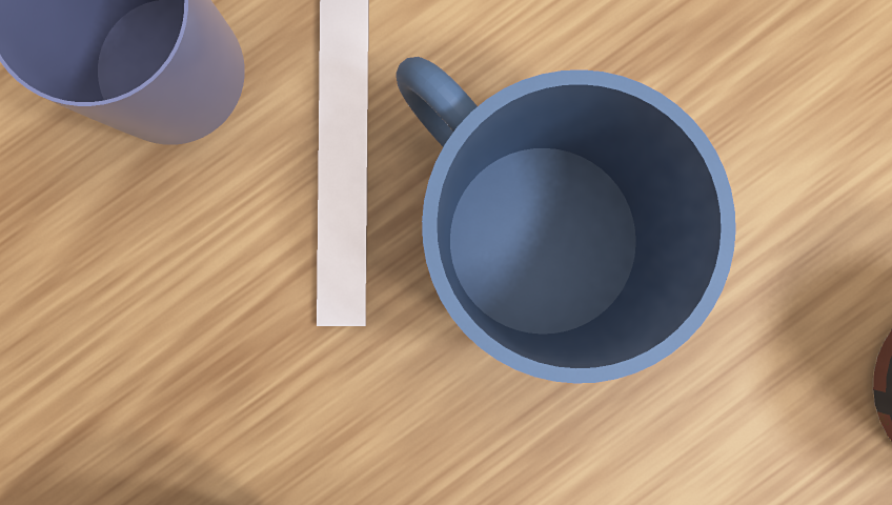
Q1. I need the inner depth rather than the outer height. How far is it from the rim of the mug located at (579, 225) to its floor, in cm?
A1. Approximately 9.3cm.

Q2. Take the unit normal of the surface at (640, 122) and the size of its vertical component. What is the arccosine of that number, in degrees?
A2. Approximately 89°.

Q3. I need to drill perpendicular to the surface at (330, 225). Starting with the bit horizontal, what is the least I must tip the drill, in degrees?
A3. Approximately 90°.

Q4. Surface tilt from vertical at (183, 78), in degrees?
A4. Approximately 0°.

